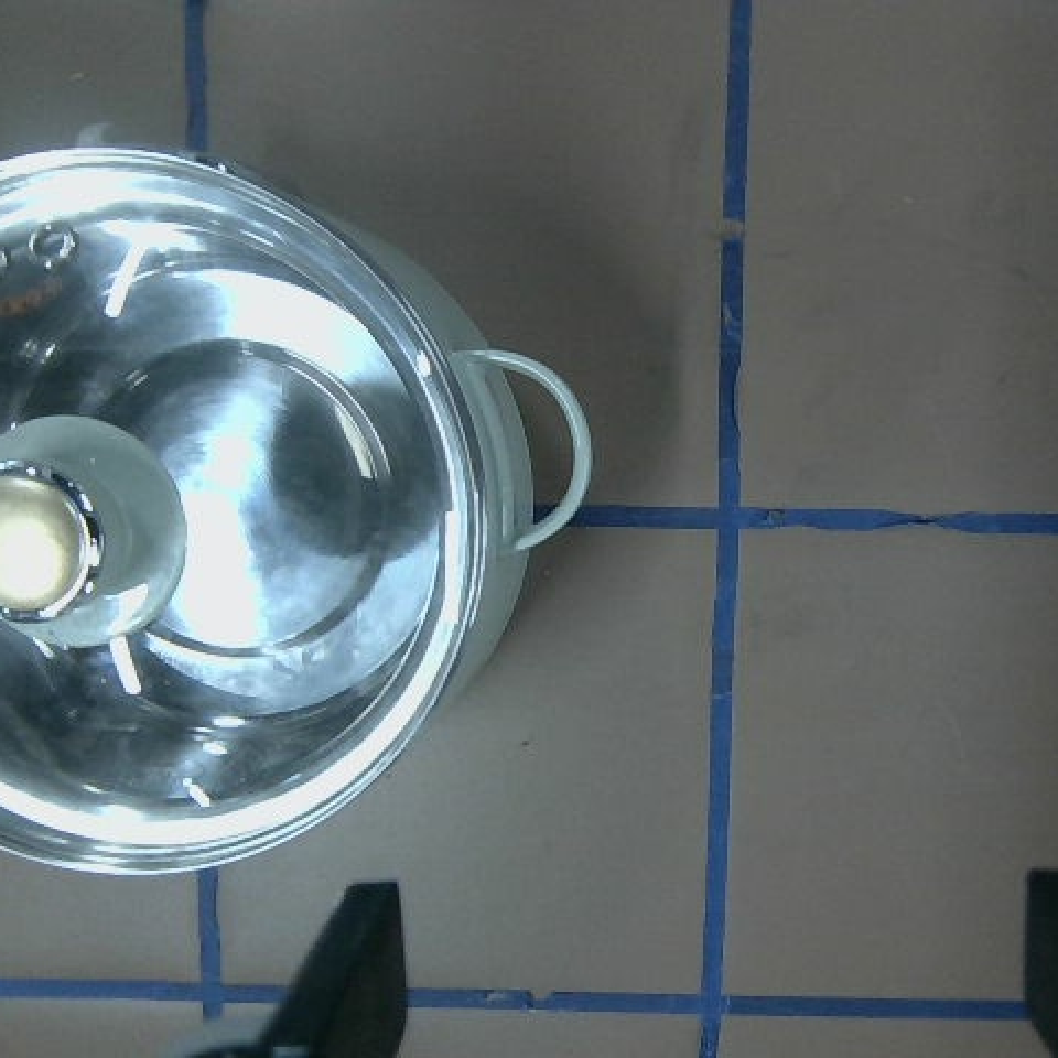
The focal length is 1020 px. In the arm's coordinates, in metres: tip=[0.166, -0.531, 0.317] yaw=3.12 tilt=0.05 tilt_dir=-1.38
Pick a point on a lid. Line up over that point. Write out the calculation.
Lid: at (144, 292)
Spot straight below the gripper: (667, 626)
Gap right in the image ≈ -0.203 m
Gap up in the image ≈ 0.145 m
Image right, in the arm's axes = (cos(yaw), sin(yaw)) = (cos(3.12), sin(3.12)) = (-1.000, 0.022)
Image up, in the arm's axes = (-sin(yaw), cos(yaw)) = (-0.022, -1.000)
Move = gap right × image right + gap up × image up = -0.203 × (-1.000, 0.022) + 0.145 × (-0.022, -1.000) = (0.200, -0.149) m
New position = tip + move = (0.166, -0.531) + (0.200, -0.149) = (0.366, -0.680) m
Length of the move = √(0.200² + (-0.149)²) = 0.249 m
Lined up before the move (within 0.02 m)? 0.249 ≥ 0.02, so no
